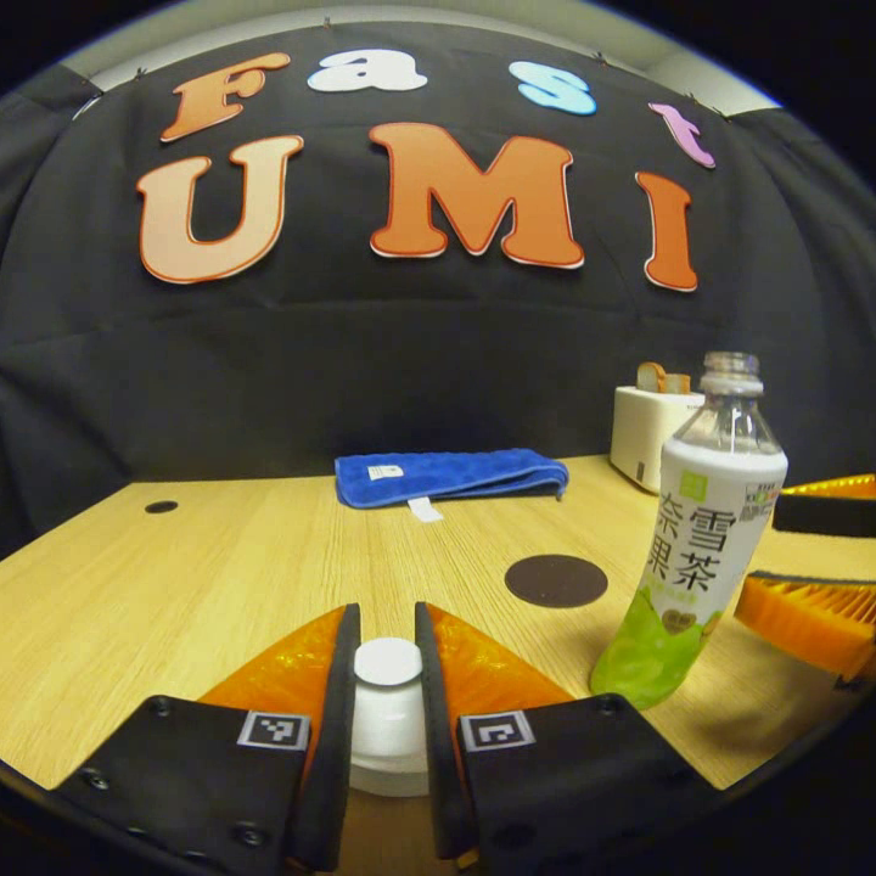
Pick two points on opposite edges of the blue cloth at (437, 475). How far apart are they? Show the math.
True size ~ 36.1 cm
Endpoints: (336, 483), (565, 467)
Size in pixels = sqrt((565 - 336)**2 + (483 - 467)**2) = 230 px
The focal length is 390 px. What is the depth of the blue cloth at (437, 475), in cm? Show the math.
Distance = focal length * true size / size in pixels = 390 * 36.1 / 230 = 61.2 cm
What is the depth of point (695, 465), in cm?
10.8
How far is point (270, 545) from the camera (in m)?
0.438
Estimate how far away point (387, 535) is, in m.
0.459
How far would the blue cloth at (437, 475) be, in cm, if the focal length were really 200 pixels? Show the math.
Distance = focal length * true size / size in pixels = 200 * 36.1 / 230 = 31.4 cm
